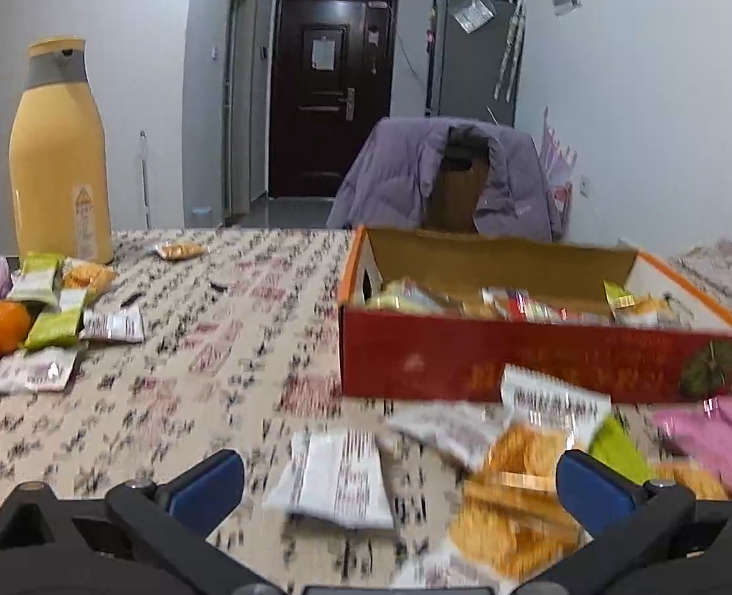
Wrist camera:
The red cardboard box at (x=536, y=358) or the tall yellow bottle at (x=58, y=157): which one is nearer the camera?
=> The red cardboard box
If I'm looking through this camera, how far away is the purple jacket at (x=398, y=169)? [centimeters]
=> 125.3 cm
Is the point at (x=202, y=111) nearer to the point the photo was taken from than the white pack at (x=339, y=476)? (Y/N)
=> N
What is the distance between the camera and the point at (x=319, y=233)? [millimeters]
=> 750 mm
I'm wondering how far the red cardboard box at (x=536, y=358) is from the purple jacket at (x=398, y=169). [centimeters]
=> 101.2 cm
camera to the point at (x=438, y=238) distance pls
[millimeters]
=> 517 mm
